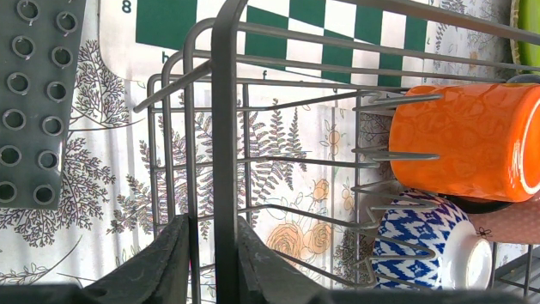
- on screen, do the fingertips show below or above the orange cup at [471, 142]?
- In the photo, the fingertips are below the orange cup at [471, 142].
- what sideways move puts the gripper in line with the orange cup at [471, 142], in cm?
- Close to 18.0 cm right.
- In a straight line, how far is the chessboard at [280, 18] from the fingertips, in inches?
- The fingertips are 6.7 in from the chessboard at [280, 18].
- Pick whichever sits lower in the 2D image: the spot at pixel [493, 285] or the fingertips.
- The spot at pixel [493, 285] is lower in the 2D image.
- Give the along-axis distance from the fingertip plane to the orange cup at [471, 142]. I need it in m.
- About 0.100 m.
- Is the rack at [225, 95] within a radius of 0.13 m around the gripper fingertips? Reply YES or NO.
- YES
